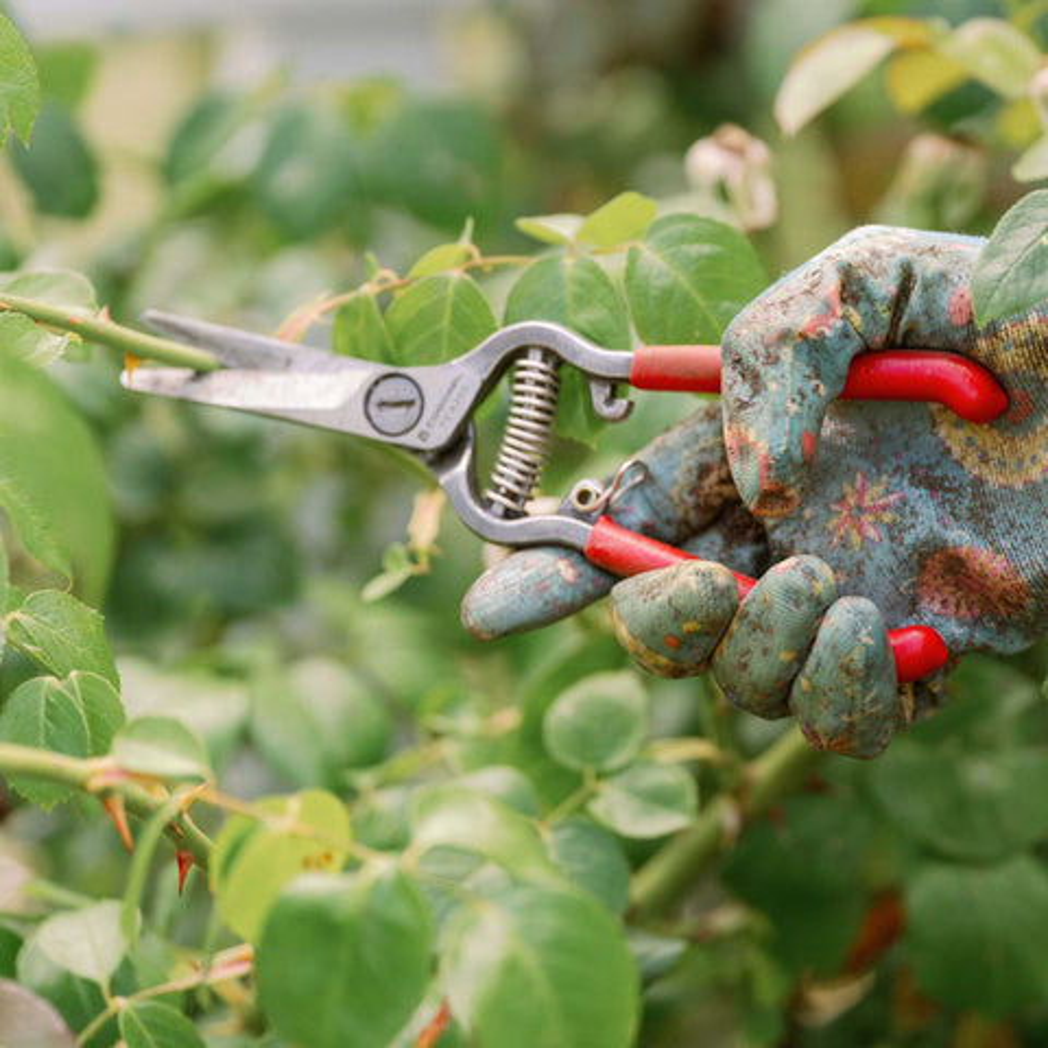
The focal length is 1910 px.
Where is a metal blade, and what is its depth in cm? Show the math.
Pixel: (265, 394)
Edges: (121, 378), (359, 402)
Apparent size = √((359 − 121)² + (402 − 378)²) = 239 px
Real size ≈ 5.2 cm
Distance from the camera = focal length × real size / apparent size = 1910 × 5.2 / 239 = 41.6 cm
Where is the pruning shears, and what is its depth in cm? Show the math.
Pixel: (529, 424)
Edges: (123, 378), (994, 418)
Apparent size = √((994 − 123)² + (418 − 378)²) = 872 px
Real size ≈ 18.5 cm
Distance from the camera = focal length × real size / apparent size = 1910 × 18.5 / 872 = 40.5 cm
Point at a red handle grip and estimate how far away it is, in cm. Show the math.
Pixel: (861, 376)
Edges: (634, 363), (1005, 394)
Apparent size = √((1005 − 634)² + (394 − 363)²) = 372 px
Real size ≈ 7.4 cm
Distance from the camera = focal length × real size / apparent size = 1910 × 7.4 / 372 = 38.0 cm
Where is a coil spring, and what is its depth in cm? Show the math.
Pixel: (525, 433)
Edges: (507, 511), (544, 350)
Apparent size = √((544 − 507)² + (511 − 350)²) = 165 px
Real size ≈ 3.5 cm
Distance from the camera = focal length × real size / apparent size = 1910 × 3.5 / 165 = 40.5 cm
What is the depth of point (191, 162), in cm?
69.3
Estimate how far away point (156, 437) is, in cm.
69.8
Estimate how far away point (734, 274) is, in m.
0.41
